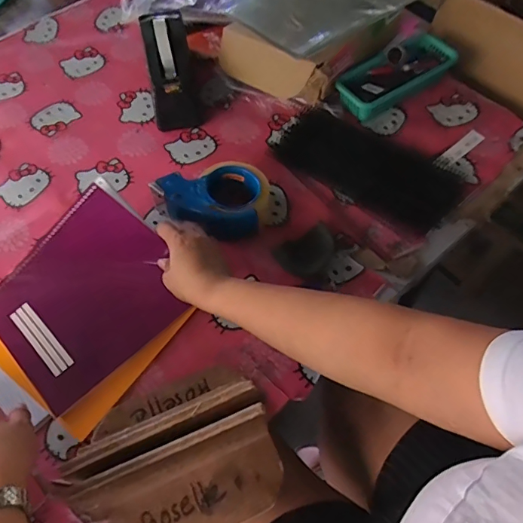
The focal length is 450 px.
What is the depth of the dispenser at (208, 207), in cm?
66.7
